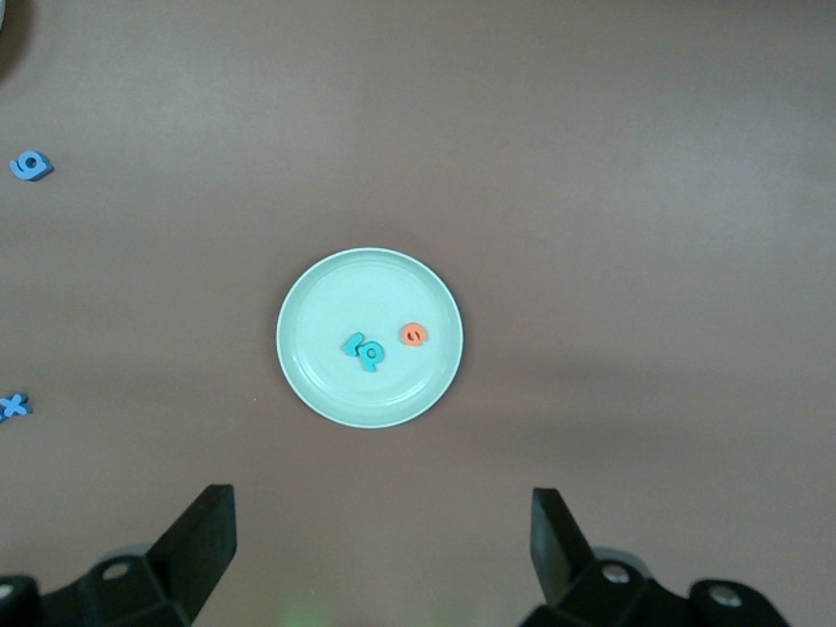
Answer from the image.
How far must you still advance to be level with the blue plate at (372, 379)?
A: 1.043 m
B: 0.399 m
C: 0.645 m
D: 1.686 m
B

Could you tell me how far to the left or right the blue plate at (372, 379) is from the fingers?
A: right: 0.039 m
B: left: 0.039 m
B

